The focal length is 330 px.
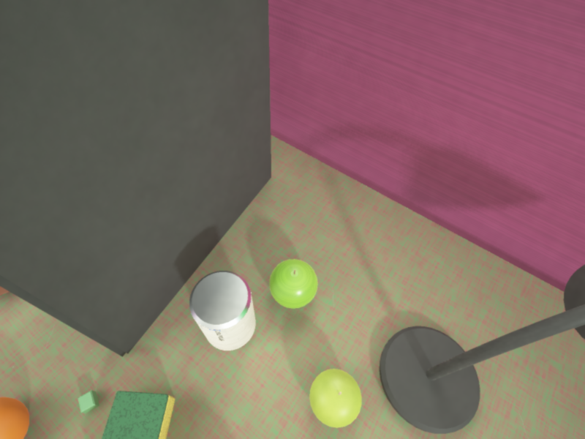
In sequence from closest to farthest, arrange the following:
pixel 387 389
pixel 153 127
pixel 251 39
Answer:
pixel 153 127 < pixel 251 39 < pixel 387 389

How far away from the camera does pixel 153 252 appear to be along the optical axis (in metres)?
0.407

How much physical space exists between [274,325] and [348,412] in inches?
6.11

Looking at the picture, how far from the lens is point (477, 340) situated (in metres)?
0.486

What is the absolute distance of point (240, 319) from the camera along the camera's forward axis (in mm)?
383

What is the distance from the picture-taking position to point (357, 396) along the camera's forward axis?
0.392 meters

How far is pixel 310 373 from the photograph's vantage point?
451 millimetres

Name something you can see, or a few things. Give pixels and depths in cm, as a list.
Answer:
- block (88, 402): 40.8 cm
- can (224, 309): 38.5 cm

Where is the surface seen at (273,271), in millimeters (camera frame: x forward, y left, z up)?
(480, 27, -76)

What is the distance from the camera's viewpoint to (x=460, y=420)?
41.1 cm

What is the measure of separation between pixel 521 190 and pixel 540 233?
9.2cm

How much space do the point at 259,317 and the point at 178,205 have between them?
205 mm

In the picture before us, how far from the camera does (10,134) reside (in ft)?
0.691

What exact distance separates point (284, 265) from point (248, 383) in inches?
6.47

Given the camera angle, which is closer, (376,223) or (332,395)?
(332,395)

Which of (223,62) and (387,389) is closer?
(223,62)

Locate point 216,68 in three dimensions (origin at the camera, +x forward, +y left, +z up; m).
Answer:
(0.361, 0.084, 0.166)

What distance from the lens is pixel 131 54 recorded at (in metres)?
0.263
